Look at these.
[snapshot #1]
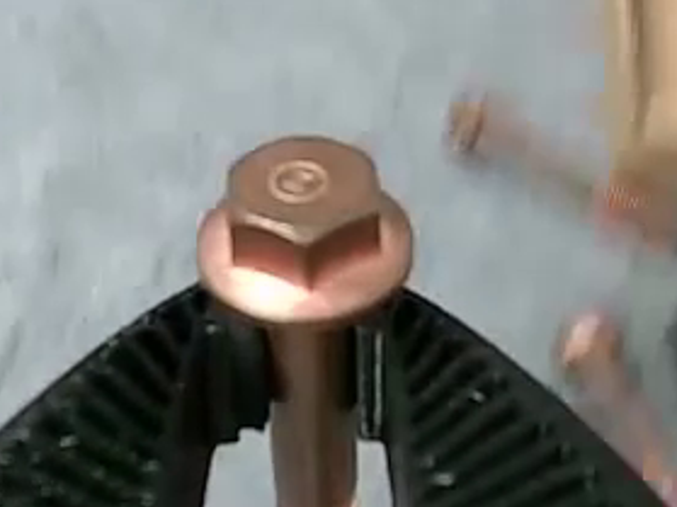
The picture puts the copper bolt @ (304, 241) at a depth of 111 mm.
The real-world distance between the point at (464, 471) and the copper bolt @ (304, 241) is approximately 27 mm.
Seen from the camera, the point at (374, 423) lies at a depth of 120 mm.
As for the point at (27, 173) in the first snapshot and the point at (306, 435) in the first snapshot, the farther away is the point at (27, 173) in the first snapshot.
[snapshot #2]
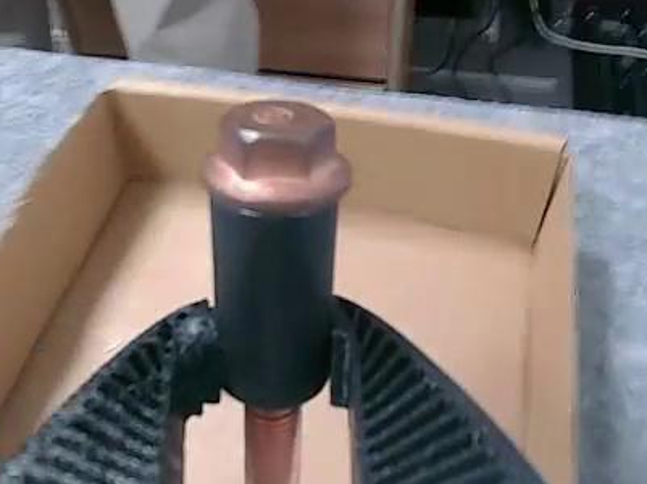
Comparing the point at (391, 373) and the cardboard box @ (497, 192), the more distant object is the cardboard box @ (497, 192).
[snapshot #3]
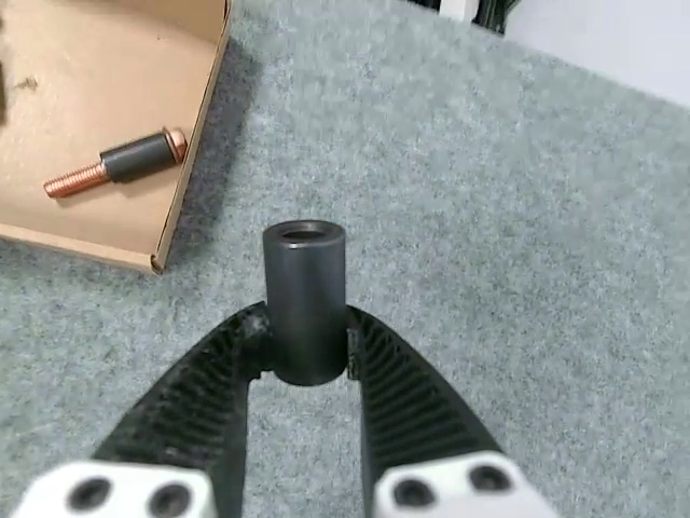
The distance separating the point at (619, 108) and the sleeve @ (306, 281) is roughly 323 mm.
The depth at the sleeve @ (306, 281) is 112 mm.
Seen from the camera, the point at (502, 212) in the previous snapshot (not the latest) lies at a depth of 235 mm.
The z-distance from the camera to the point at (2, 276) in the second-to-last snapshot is 200 mm.
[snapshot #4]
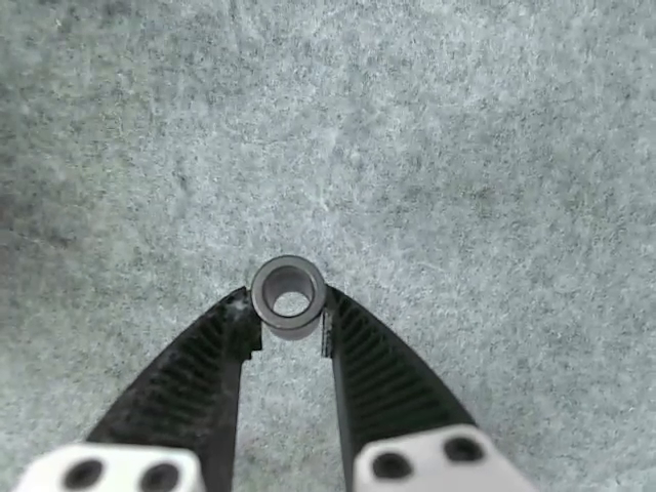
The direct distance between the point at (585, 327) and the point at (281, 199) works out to 157 mm.
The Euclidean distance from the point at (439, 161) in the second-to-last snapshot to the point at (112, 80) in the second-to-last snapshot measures 196 mm.
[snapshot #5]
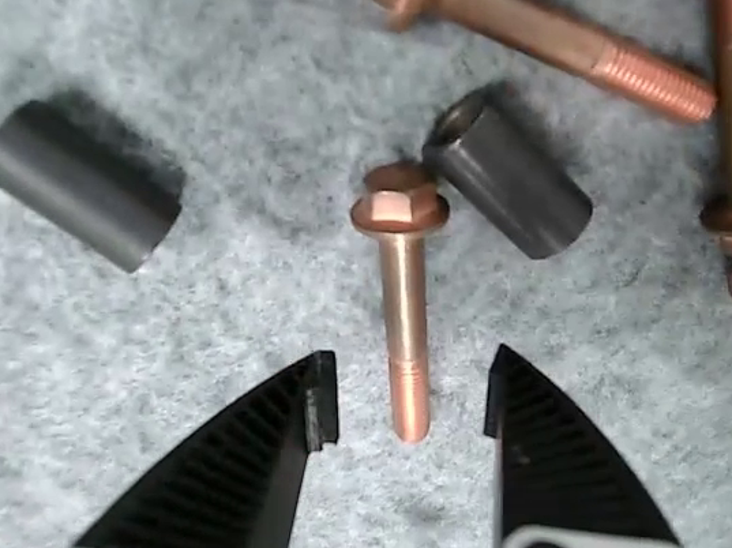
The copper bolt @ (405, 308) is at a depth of 135 mm.
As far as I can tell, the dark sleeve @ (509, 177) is 122 mm from the camera.
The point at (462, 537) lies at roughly 195 mm from the camera.
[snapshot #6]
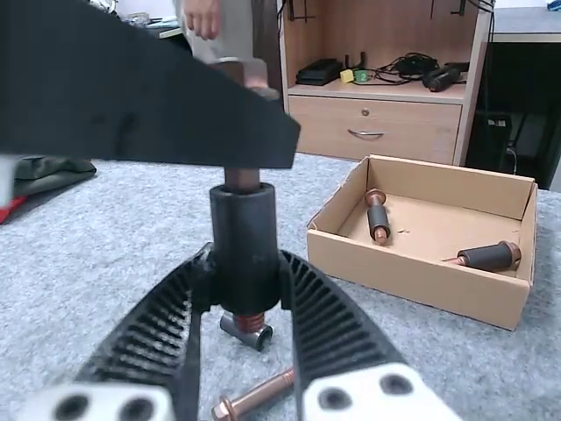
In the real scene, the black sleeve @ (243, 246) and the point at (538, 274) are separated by 277 mm, point to point.
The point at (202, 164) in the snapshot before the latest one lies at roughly 128 mm from the camera.
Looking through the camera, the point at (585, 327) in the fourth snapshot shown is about 223 mm away.
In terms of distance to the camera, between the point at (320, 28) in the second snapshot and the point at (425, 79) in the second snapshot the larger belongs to the point at (425, 79) in the second snapshot.
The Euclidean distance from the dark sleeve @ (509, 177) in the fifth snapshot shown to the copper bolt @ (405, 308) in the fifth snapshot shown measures 35 mm.
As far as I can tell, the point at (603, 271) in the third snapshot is 320 mm from the camera.
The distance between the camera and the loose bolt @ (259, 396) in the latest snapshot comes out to 225 mm.
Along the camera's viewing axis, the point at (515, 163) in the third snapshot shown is 318 mm out.
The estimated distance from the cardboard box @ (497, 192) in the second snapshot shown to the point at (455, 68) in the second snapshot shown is 1018 mm.
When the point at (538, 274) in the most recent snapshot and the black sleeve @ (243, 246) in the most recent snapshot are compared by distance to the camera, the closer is the black sleeve @ (243, 246) in the most recent snapshot.
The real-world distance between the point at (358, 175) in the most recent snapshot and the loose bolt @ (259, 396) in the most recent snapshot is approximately 235 mm.
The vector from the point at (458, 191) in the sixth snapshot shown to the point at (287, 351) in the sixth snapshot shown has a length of 227 mm.
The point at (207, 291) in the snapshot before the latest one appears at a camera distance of 142 mm.
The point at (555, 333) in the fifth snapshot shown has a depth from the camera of 155 mm.
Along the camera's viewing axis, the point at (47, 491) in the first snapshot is 96 mm out.
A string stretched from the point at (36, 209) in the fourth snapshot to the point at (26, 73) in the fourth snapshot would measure 52 mm.
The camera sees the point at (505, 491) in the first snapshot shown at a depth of 98 mm.
